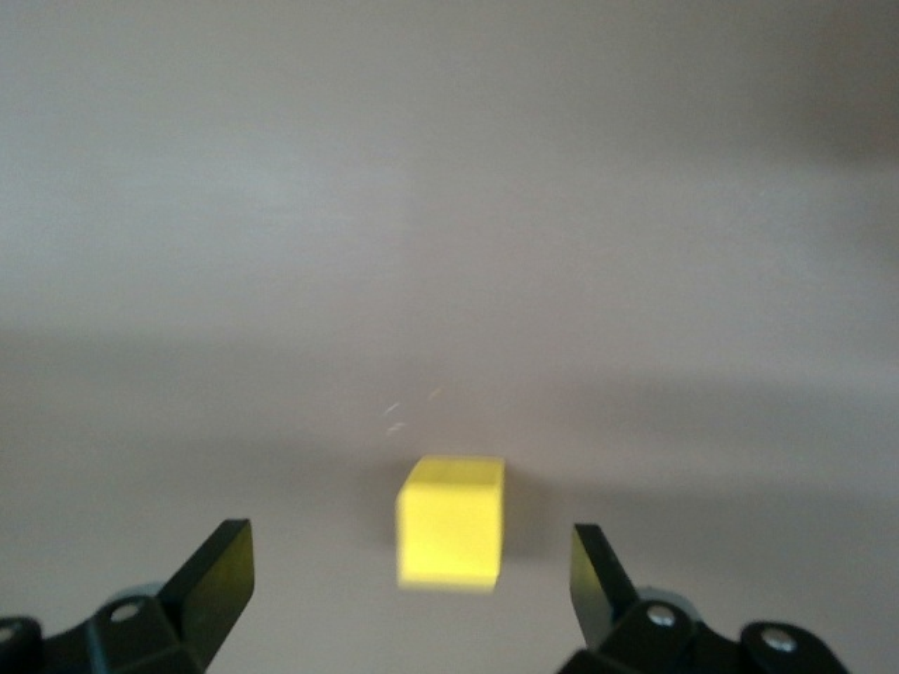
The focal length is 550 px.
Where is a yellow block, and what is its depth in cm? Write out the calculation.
Position in the image: (451, 494)
Edge pixels: (396, 521), (501, 524)
Apparent size = √((501 - 396)² + (524 - 521)²) = 105 px
True size ≈ 5.2 cm
Depth = focal length · true size / apparent size = 550 · 5.2 / 105 = 27.2 cm
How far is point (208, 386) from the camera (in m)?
0.336
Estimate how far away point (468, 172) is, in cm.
30.1
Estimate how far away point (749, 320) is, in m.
0.291
